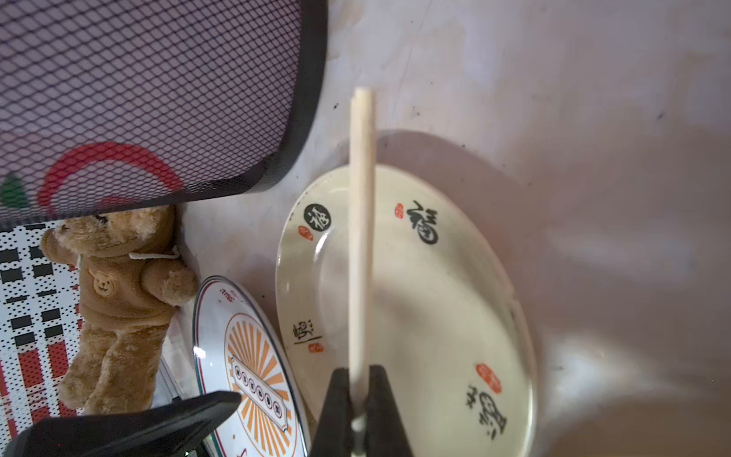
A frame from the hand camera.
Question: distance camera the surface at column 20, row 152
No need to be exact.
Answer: around 106 millimeters

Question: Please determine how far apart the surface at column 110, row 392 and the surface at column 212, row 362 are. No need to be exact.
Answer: around 136 millimeters

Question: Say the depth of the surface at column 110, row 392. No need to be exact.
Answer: around 331 millimeters

